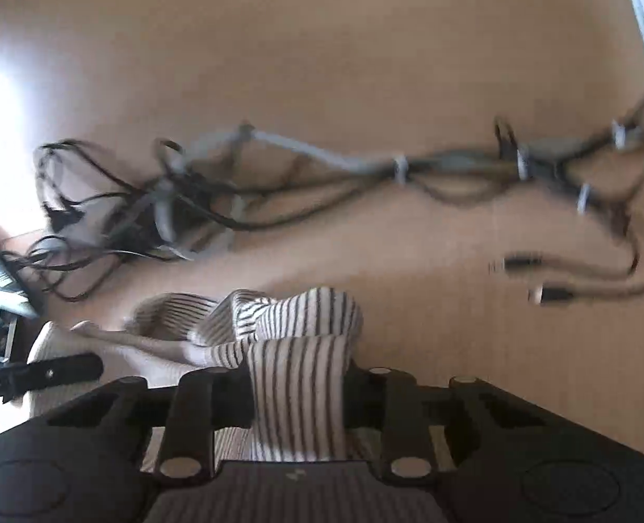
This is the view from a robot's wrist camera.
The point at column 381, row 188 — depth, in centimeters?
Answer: 27.1 centimeters
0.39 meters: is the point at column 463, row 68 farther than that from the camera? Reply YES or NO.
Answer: NO
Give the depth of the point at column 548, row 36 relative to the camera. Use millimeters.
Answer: 182 millimeters
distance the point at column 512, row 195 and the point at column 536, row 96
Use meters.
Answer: 0.071 meters
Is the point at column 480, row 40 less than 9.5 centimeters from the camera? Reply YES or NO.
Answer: NO
